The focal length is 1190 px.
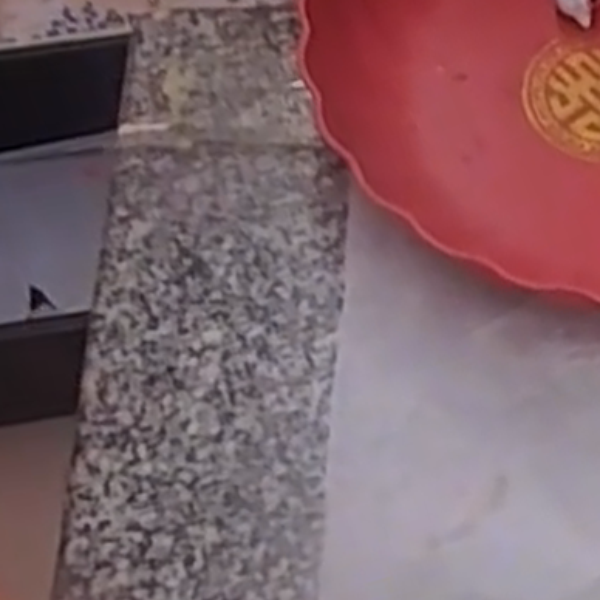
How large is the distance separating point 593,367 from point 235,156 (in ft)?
0.58

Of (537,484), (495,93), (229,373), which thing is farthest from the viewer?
(495,93)

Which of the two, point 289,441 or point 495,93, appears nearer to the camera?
point 289,441

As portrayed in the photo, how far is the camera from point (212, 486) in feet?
1.40

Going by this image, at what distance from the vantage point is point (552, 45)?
1.681 feet

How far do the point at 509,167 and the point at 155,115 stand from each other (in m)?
0.15

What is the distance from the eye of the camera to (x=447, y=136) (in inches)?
19.18

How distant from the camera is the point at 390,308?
450mm

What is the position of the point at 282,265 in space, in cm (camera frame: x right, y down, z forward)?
(-0.6, -1.4, 47.2)

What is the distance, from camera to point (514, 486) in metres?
0.40

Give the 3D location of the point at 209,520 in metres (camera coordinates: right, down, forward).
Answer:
(-0.031, 0.077, 0.419)

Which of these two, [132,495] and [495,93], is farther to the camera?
[495,93]

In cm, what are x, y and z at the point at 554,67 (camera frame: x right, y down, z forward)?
(11.0, -10.1, 50.5)

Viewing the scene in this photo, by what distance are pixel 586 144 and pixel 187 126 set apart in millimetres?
169

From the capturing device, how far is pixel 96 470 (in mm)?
433

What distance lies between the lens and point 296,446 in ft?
1.41

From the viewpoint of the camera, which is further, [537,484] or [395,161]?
[395,161]

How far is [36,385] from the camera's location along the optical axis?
4.025ft

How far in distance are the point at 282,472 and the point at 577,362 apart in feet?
0.38

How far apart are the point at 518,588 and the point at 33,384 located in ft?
2.99

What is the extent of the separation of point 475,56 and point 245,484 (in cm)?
21.6

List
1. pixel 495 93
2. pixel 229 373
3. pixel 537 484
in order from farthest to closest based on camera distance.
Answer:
pixel 495 93, pixel 229 373, pixel 537 484

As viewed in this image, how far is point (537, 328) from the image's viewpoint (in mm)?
438
